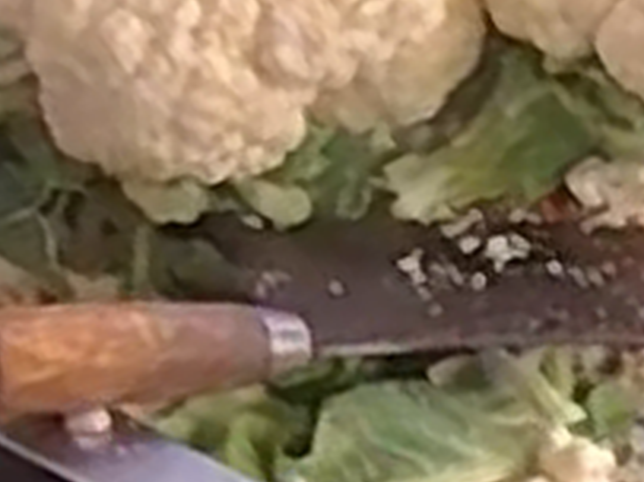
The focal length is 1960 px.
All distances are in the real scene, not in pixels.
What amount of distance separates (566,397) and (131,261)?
0.537 feet

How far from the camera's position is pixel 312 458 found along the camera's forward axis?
2.146ft

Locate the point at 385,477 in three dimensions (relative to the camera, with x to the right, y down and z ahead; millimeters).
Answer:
(21, 79, 665)

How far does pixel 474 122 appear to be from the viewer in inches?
29.65

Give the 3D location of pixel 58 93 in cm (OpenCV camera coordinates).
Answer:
(-9.0, -5.1, 67.0)

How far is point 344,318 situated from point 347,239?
0.163ft

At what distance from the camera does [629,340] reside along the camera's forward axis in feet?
2.246

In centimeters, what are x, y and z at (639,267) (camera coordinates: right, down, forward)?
(11.6, 1.0, 71.2)

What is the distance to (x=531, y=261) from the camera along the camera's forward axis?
0.707 m

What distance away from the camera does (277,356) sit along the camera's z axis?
0.623m

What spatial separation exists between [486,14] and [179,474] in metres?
0.221

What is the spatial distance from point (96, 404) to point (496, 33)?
22.8cm

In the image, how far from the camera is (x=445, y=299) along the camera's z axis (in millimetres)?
684

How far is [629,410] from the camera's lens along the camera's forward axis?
70.9cm

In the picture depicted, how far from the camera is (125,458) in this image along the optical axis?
60.6 cm

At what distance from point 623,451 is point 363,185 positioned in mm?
135

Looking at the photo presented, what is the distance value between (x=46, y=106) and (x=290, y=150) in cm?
8.7

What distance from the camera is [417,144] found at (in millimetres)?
743
